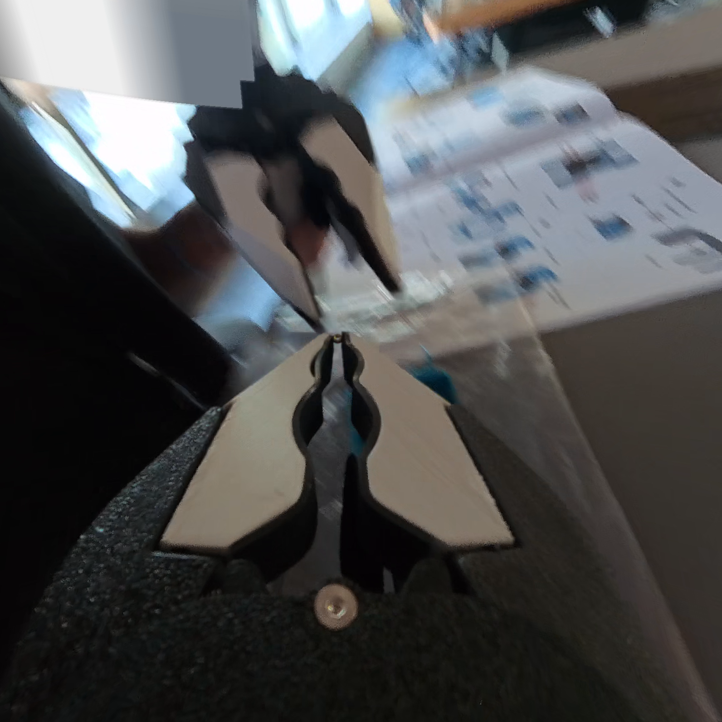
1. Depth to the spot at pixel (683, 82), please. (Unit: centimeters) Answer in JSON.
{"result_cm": 37}
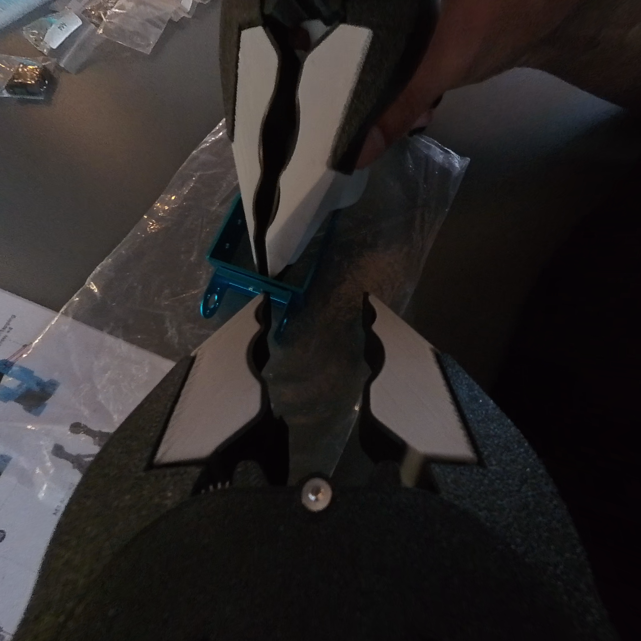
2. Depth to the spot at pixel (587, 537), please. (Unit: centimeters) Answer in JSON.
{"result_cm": 13}
